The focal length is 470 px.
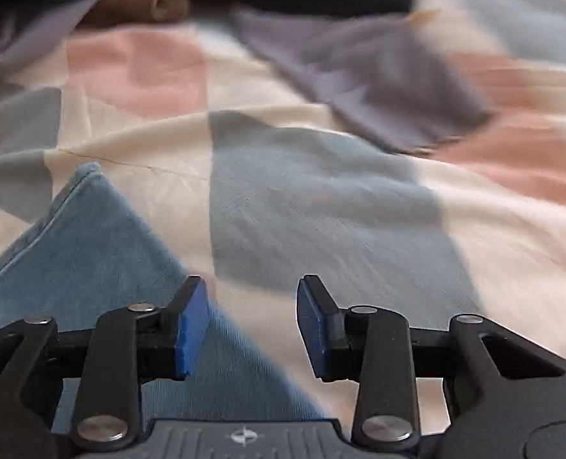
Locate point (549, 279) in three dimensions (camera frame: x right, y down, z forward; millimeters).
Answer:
(141, 29, 228)

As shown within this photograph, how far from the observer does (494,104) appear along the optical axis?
33.5 centimetres

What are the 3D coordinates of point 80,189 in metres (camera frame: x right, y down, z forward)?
(-0.126, -0.024, 0.281)

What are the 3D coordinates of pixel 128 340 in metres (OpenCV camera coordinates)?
(-0.028, 0.021, 0.085)

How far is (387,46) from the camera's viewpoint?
379mm

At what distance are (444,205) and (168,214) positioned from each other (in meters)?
0.16

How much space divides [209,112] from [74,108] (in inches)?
4.51

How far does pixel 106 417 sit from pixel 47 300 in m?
0.21

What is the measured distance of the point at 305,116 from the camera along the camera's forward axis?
0.34 meters

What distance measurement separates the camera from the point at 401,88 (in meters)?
0.36

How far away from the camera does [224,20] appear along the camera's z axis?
433 mm

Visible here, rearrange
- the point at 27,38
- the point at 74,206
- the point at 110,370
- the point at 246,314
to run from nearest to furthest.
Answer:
the point at 110,370 < the point at 246,314 < the point at 74,206 < the point at 27,38

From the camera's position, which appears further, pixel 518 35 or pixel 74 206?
pixel 518 35

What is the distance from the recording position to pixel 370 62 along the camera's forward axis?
0.38 meters

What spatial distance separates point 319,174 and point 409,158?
0.194 ft

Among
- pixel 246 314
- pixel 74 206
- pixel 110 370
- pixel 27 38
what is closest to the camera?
pixel 110 370

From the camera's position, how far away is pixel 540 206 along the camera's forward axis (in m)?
0.28

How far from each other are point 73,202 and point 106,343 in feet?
0.72

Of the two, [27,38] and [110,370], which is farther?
[27,38]

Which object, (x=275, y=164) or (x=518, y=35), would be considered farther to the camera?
(x=518, y=35)

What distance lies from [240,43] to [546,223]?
294mm

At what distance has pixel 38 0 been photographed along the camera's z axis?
14.13 inches

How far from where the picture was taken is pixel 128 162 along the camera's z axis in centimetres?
30.6
